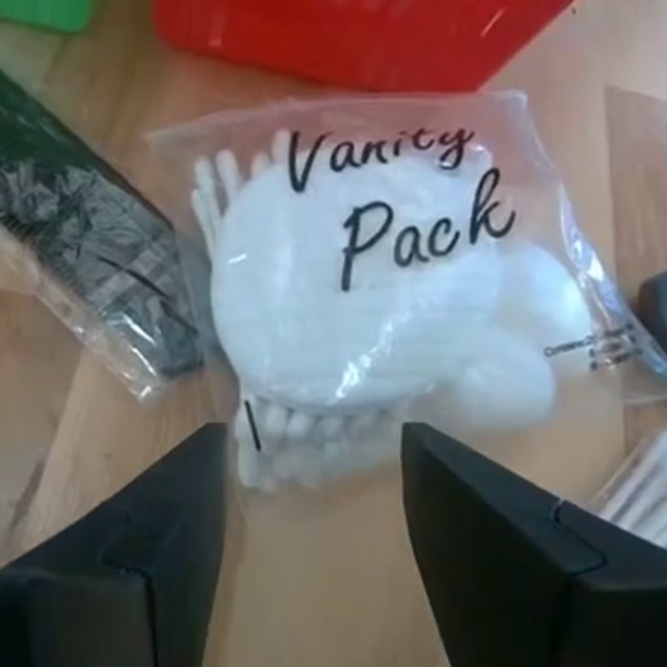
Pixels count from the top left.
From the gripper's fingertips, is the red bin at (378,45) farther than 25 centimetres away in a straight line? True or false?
False.

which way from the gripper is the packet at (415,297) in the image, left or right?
Right.

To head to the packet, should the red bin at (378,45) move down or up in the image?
Down.

